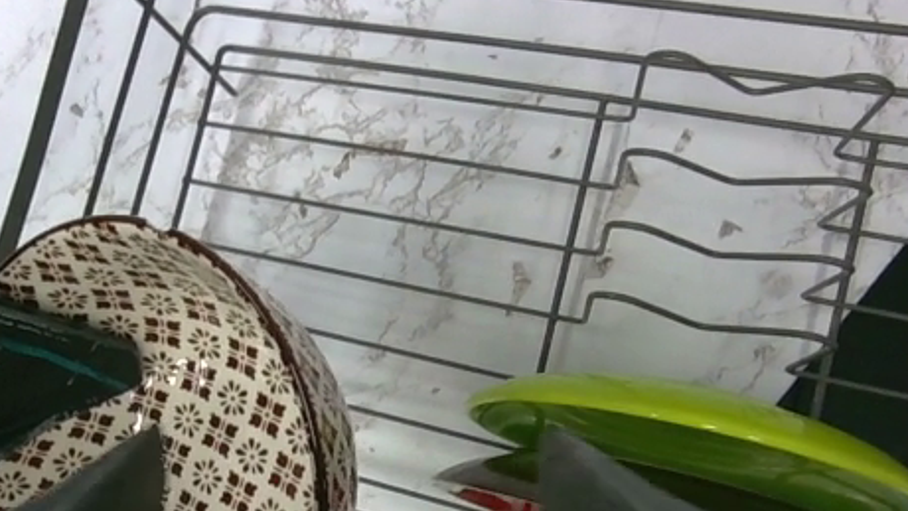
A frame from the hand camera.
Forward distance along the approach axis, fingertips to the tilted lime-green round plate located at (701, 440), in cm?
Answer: 3.2 cm
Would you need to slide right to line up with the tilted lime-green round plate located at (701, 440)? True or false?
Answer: true
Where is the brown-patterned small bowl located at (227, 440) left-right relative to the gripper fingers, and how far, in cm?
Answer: left: 3.3 cm
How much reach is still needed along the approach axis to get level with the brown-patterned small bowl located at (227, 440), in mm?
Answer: 31 mm
